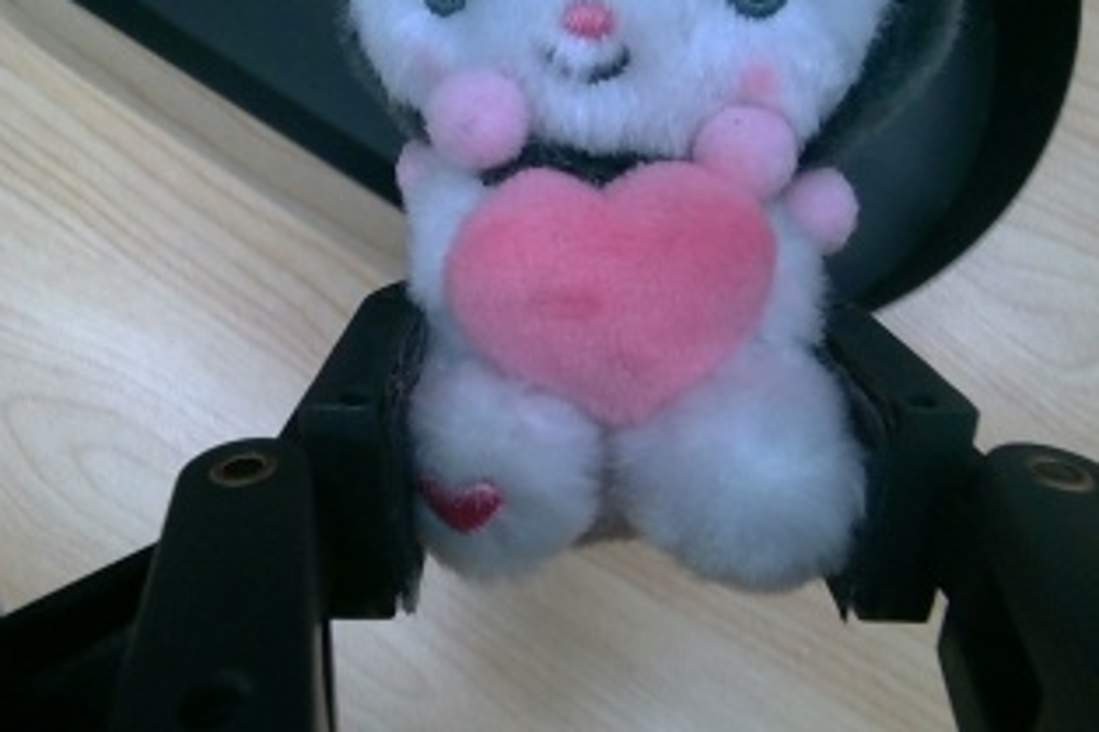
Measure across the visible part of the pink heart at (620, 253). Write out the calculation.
Actual size ≈ 2.2 cm
Edges: (550, 390), (668, 163)
Size in pixels = √((668 - 550)² + (390 - 163)²) = 256 px
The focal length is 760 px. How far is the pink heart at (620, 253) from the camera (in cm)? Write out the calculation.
Distance from the camera = focal length · actual size / size in pixels = 760 · 2.2 / 256 = 6.5 cm
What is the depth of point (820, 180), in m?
0.075
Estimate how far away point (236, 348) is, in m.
0.187
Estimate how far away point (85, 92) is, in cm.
19.1
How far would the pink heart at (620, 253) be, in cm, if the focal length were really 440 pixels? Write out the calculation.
Distance from the camera = focal length · actual size / size in pixels = 440 · 2.2 / 256 = 3.8 cm
